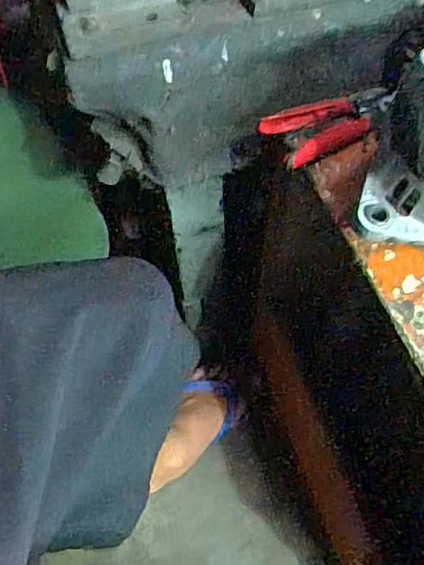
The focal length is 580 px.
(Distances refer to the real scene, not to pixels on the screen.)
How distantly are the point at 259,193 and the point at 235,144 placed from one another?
0.086m

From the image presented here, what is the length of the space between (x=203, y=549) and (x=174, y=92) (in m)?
0.604

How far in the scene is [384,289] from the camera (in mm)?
434

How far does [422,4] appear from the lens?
50.6cm

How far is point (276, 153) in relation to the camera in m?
0.570

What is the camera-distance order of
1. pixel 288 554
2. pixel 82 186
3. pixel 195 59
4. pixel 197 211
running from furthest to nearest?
pixel 288 554 > pixel 82 186 > pixel 197 211 > pixel 195 59

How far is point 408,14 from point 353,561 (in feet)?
2.158

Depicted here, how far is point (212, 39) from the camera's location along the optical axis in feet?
1.579

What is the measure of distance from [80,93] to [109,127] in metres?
0.055

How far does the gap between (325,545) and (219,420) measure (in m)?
0.218

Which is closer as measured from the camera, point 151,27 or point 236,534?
point 151,27

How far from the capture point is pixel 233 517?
805 millimetres

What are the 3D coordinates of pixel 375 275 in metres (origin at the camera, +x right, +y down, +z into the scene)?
(0.123, -0.005, 0.440)

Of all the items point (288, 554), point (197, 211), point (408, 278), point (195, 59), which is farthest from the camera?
point (288, 554)

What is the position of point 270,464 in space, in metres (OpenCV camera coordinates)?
(0.084, 0.260, 0.826)

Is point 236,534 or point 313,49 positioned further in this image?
point 236,534

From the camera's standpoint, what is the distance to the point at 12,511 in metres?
0.282

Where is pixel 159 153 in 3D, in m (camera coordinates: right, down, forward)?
(-0.050, -0.122, 0.543)

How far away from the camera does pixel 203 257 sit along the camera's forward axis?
70.9cm

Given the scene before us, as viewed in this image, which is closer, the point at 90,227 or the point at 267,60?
the point at 267,60

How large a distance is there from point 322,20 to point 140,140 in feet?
0.620

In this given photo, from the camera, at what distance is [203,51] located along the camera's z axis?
482mm

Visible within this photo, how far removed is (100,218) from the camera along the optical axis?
692 millimetres
